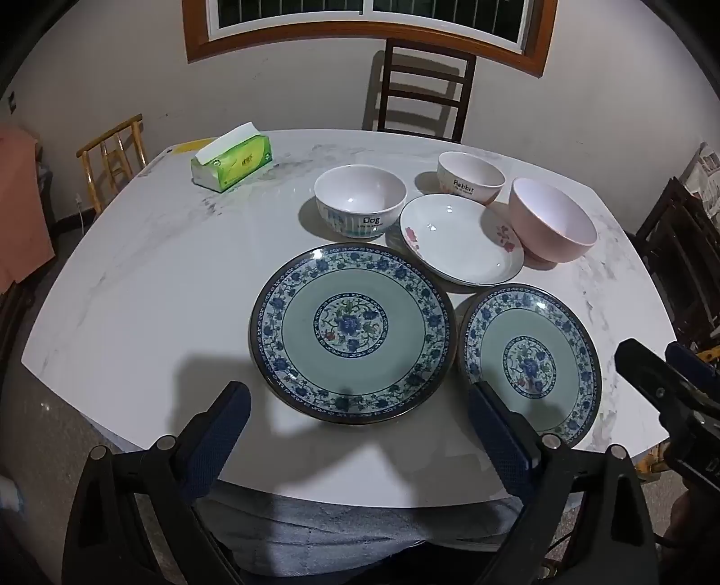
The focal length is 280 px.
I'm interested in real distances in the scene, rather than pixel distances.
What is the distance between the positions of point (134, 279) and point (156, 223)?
12.7 cm

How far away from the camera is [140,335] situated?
0.839 feet

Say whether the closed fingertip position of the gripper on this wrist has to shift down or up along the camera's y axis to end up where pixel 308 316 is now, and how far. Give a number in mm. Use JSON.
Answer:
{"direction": "up", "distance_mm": 25}

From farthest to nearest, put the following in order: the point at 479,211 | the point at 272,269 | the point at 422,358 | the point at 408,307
the point at 479,211, the point at 272,269, the point at 408,307, the point at 422,358

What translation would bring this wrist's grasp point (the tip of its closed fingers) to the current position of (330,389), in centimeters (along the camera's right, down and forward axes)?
(-2.4, 3.7, 10.1)

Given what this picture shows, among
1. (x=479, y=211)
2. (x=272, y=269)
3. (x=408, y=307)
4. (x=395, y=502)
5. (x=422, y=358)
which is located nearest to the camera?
(x=395, y=502)

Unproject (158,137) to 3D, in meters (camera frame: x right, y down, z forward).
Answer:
(-1.017, -0.860, 0.933)

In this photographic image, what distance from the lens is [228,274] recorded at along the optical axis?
308 mm

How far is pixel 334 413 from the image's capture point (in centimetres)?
20.9

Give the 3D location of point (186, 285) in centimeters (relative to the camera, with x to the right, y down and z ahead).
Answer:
(-21.5, -2.6, 29.8)

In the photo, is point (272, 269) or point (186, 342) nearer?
point (186, 342)

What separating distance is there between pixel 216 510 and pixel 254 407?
0.124m

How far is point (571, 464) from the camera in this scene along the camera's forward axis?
0.168ft

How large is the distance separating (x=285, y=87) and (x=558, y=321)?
122.4 centimetres

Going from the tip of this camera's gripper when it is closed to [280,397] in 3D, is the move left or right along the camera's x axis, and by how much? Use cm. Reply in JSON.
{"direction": "left", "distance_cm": 6.3}

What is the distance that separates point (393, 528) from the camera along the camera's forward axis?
0.193 meters

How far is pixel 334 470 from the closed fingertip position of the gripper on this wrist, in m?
0.124

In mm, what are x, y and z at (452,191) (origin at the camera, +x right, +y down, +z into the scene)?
(140, -171, 374)

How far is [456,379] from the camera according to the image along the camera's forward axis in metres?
0.248

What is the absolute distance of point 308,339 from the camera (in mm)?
260

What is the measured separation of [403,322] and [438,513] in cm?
19.4

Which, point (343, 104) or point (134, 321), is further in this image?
point (343, 104)

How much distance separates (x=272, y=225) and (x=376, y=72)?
3.169 ft

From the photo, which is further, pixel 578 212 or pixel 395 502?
pixel 578 212

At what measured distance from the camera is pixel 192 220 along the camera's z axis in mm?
370

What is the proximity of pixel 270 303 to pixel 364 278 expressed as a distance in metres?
0.104

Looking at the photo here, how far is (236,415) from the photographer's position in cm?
8.9
